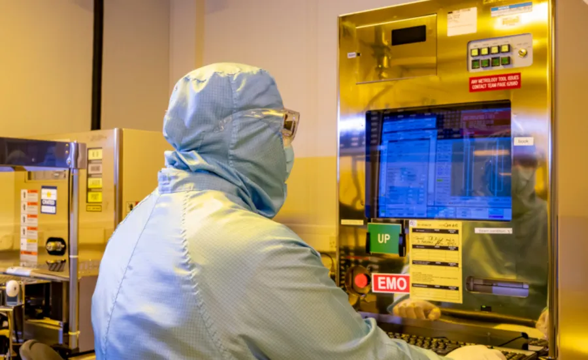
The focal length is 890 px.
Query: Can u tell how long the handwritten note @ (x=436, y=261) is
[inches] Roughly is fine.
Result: Maybe 6 inches.
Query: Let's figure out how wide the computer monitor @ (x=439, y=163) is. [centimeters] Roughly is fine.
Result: roughly 30 centimeters
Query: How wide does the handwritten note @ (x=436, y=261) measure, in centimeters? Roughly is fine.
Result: 10 centimeters, roughly.
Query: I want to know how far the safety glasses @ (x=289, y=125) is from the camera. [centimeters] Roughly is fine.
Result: Looks like 156 centimeters.
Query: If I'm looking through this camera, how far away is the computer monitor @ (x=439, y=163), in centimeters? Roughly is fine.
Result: I'd say 184 centimeters.
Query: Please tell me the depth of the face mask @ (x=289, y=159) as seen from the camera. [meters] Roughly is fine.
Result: Maybe 1.58 meters.
